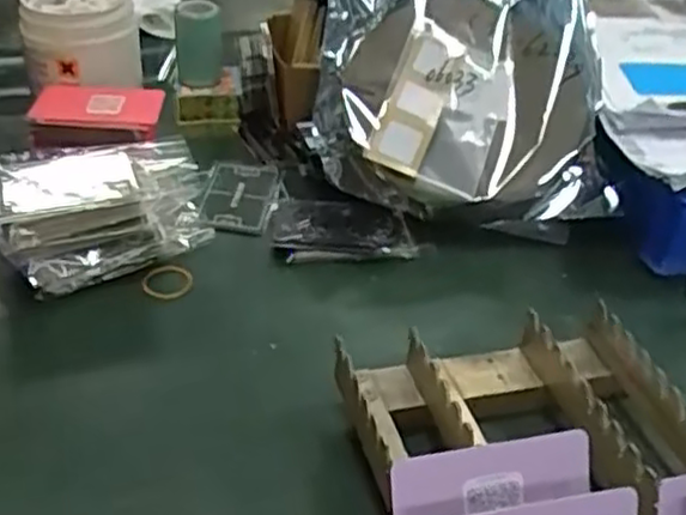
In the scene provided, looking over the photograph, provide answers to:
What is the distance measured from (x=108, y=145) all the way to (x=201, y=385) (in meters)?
0.20

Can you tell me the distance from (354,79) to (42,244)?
252mm

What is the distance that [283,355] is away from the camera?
47.6 cm

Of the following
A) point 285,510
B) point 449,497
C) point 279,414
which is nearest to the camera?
point 449,497

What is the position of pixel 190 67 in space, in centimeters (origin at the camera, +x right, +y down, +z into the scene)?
(-14.5, -18.2, 75.6)

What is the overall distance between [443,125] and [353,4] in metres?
0.14

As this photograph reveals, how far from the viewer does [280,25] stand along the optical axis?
0.71 m

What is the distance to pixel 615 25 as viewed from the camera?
2.246 ft

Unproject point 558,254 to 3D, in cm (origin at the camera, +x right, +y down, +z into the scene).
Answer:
(15.0, -0.2, 57.5)

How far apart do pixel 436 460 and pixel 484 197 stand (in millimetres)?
272

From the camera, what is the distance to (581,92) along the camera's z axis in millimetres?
571

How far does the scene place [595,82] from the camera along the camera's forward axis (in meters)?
0.58

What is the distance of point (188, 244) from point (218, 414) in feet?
0.50

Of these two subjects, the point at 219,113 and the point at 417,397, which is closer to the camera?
the point at 417,397

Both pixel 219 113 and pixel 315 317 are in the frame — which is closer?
pixel 315 317

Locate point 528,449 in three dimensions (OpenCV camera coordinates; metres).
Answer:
(0.075, 0.078, 0.330)

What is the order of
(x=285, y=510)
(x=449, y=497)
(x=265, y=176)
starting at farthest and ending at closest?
(x=265, y=176)
(x=285, y=510)
(x=449, y=497)

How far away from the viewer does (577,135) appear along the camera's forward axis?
0.56 m

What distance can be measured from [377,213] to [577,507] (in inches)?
11.44

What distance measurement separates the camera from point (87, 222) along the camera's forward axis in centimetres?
48.1

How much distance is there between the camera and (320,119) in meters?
0.60

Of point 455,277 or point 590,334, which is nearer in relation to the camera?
point 590,334

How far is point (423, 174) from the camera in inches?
21.69
